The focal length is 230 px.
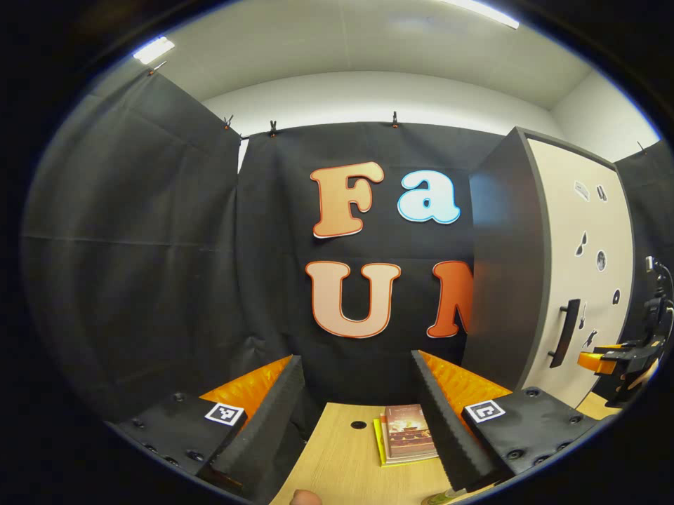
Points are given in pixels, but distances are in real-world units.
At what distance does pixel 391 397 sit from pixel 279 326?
552 mm

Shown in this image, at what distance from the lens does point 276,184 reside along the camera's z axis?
0.85m

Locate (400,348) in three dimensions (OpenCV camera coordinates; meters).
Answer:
(0.219, 0.389, 0.702)

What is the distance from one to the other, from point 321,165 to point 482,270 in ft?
2.35

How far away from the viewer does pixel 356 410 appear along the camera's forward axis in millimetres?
681

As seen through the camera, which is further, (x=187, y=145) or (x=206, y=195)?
(x=206, y=195)

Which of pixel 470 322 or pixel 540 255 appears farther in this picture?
pixel 470 322

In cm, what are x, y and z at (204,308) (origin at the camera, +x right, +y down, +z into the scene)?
(-42.9, 20.3, 61.0)

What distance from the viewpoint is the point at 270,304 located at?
2.674 feet

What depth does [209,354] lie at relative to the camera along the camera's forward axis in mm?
575

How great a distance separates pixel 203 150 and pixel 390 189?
700mm

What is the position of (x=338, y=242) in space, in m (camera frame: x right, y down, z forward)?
(0.003, -0.041, 0.796)

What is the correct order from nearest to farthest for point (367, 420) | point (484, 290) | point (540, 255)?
point (540, 255) < point (484, 290) < point (367, 420)

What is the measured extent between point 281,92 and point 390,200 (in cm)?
90.8

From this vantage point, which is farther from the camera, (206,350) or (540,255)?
(206,350)

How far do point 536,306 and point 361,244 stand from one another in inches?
23.40

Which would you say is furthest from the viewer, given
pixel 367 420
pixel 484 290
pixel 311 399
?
pixel 311 399

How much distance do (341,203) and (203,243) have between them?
20.16 inches

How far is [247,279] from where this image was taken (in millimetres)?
795

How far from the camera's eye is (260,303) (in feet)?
2.61

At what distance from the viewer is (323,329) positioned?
78.3cm

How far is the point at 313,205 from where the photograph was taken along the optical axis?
32.29 inches

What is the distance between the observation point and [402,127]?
802mm
